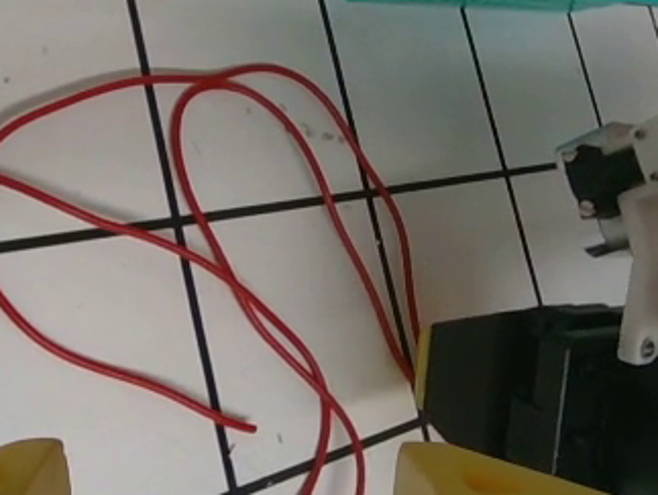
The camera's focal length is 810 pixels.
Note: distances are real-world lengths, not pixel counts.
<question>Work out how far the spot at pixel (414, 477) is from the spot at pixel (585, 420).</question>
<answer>18.5 centimetres</answer>
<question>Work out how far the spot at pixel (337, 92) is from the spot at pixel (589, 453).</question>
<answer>18.1 centimetres</answer>
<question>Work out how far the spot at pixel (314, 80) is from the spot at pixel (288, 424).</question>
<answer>14.6 centimetres</answer>
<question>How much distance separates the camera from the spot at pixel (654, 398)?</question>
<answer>25.4 centimetres</answer>
